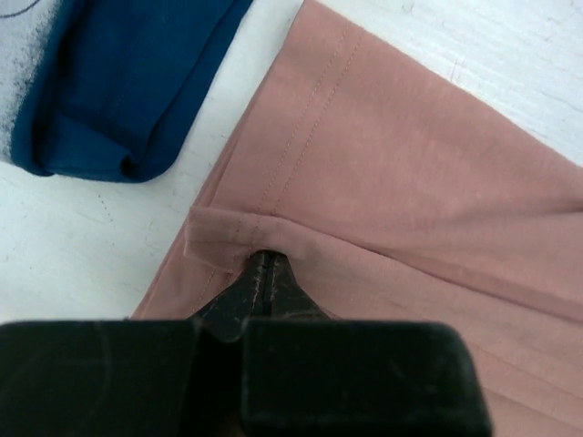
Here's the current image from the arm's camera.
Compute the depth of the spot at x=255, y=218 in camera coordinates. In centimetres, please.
14.6
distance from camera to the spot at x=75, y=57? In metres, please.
0.142
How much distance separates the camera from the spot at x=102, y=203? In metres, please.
0.158
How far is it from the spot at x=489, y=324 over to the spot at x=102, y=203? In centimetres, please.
17.4
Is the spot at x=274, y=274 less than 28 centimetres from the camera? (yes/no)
Yes
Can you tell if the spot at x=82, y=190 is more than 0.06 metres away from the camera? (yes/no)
Yes
